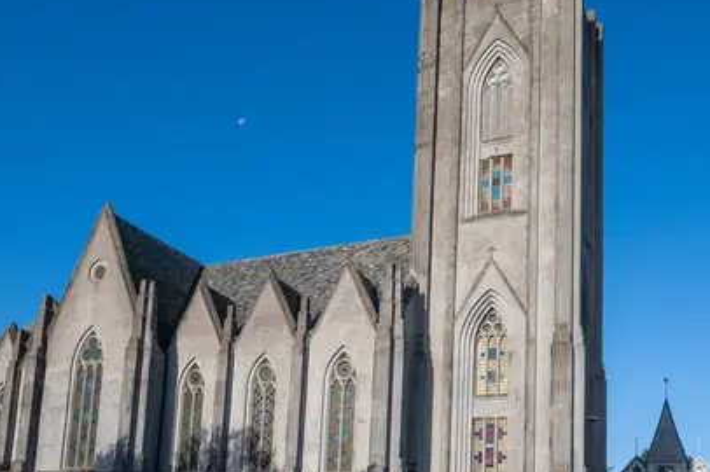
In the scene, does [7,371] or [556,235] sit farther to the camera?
[7,371]

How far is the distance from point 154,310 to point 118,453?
23.4ft

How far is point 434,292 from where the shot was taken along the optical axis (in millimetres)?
44282

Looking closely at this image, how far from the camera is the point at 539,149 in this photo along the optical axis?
43431 millimetres

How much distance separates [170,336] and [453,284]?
15031 mm

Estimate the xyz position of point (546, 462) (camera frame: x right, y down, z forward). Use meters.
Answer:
(7.91, 9.36, 38.99)

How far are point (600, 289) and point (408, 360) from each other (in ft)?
38.1

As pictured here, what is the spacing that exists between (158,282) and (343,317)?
12.4 m

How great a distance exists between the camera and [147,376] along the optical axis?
46.0 m

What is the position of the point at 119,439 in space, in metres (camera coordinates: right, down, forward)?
(-11.35, 9.83, 45.39)

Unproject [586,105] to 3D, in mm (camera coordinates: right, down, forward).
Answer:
(11472, -6437, 47363)

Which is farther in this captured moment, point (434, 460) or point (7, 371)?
point (7, 371)

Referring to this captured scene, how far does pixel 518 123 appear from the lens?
45.0 metres

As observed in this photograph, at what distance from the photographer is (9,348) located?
172 ft

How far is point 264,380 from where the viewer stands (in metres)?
45.2

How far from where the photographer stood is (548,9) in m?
45.3

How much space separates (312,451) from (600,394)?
13.9 m

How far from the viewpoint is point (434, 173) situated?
1825 inches

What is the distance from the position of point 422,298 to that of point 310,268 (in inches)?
359

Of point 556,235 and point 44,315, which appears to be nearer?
point 556,235

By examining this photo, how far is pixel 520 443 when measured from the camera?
4025 centimetres
